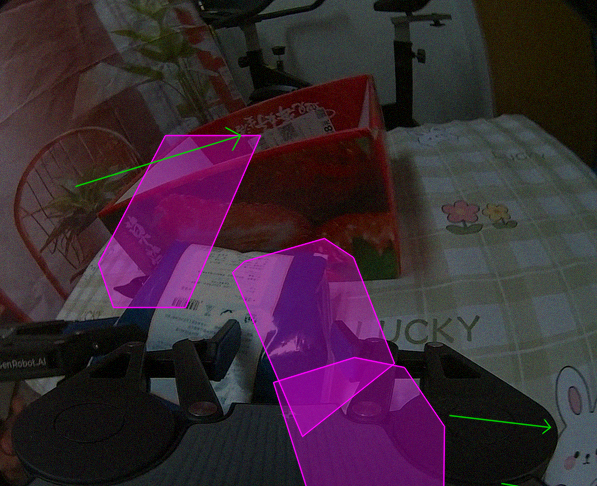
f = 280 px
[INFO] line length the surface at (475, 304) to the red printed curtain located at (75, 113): 0.876 meters
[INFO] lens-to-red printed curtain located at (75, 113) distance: 0.496 meters
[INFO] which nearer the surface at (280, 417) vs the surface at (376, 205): the surface at (280, 417)
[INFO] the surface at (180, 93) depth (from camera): 0.756 meters
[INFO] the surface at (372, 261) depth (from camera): 0.213 meters
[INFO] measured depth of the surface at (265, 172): 0.178 meters
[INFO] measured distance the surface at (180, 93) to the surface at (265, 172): 0.834 meters
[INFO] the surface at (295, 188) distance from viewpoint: 0.181 meters
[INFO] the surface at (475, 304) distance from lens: 0.169 meters
